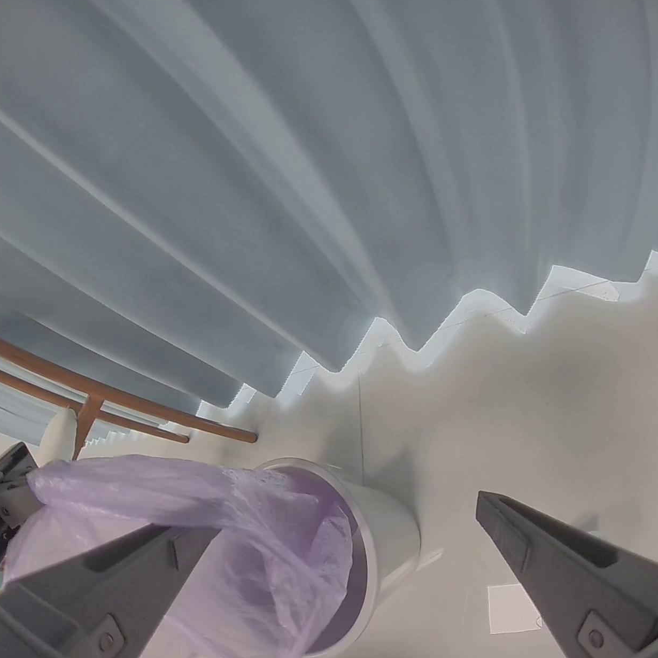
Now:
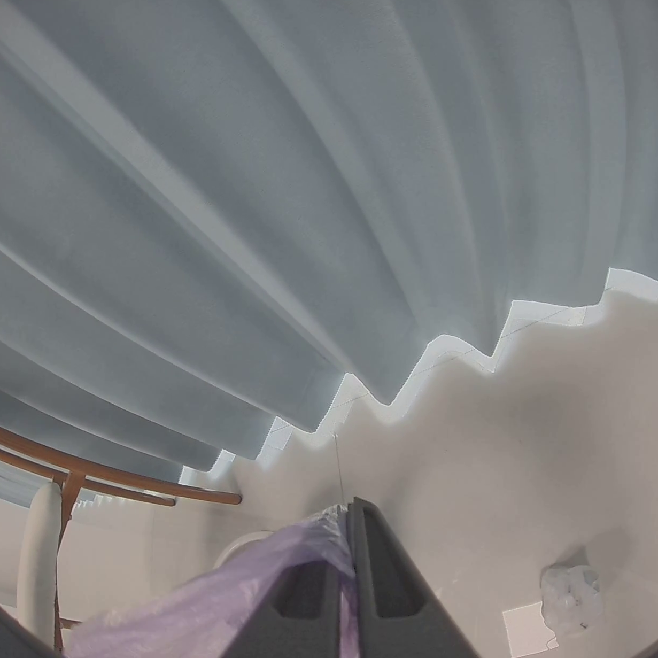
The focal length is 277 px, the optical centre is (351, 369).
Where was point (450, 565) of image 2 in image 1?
[461, 517]
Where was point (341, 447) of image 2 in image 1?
[364, 392]
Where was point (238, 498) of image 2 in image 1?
[254, 437]
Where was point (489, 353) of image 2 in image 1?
[524, 312]
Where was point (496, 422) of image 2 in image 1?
[522, 382]
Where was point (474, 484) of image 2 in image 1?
[494, 440]
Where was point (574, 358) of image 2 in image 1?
[606, 332]
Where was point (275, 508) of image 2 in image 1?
[290, 447]
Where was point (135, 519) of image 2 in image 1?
[147, 454]
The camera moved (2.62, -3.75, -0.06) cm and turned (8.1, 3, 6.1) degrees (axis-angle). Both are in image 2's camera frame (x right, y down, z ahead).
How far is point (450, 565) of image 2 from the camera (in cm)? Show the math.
In image 1: (461, 517)
Lens distortion: too large to triangulate
Estimated depth: about 37.4 cm
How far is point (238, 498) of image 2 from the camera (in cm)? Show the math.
In image 1: (254, 437)
Lens distortion: too large to triangulate
Estimated depth: about 64.4 cm
